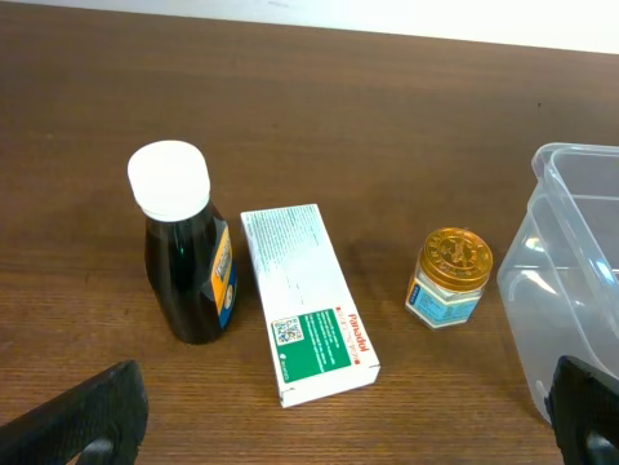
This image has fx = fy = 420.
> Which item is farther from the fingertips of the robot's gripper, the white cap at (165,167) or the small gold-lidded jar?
The small gold-lidded jar.
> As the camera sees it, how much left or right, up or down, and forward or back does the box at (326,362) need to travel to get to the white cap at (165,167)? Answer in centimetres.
Left by 6.4 cm, up by 9.1 cm and back by 3.6 cm.
